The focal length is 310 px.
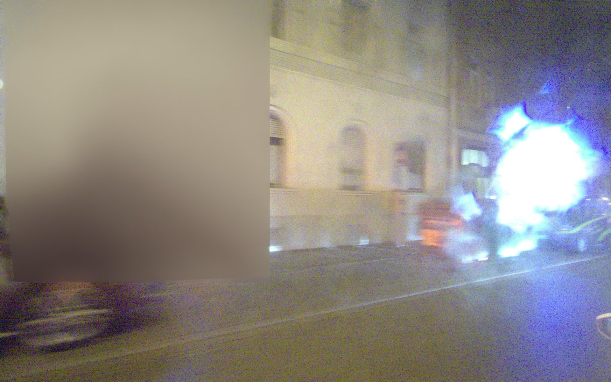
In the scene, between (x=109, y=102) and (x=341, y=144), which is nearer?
(x=109, y=102)

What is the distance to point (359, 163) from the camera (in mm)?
10174

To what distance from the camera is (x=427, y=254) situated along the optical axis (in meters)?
6.98

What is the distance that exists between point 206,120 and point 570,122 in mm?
19844

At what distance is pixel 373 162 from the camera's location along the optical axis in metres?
10.1

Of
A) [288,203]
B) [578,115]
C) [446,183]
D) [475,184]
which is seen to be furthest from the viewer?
[578,115]

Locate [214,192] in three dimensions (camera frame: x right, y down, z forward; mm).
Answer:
(-2215, -16, 7480)

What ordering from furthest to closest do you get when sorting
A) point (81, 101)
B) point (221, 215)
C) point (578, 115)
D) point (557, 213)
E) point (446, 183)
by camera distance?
point (578, 115) → point (446, 183) → point (557, 213) → point (221, 215) → point (81, 101)

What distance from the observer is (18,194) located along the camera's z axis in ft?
18.6

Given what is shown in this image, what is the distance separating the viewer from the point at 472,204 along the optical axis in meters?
6.27

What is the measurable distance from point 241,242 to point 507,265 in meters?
6.09

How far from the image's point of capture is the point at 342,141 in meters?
9.79

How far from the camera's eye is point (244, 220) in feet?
25.5

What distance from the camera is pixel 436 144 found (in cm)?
1172

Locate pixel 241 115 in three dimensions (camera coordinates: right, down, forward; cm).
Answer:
(-167, -187, 786)

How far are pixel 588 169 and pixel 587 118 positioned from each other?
9.62 feet

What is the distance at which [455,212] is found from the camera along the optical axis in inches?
248

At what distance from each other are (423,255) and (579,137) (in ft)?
58.8

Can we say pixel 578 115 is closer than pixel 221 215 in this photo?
No

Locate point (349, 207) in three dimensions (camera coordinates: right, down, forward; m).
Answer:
(1.26, 0.41, 9.49)

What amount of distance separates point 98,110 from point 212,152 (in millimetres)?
2355

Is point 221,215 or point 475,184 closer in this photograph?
point 221,215

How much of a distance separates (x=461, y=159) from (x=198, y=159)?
10157 mm
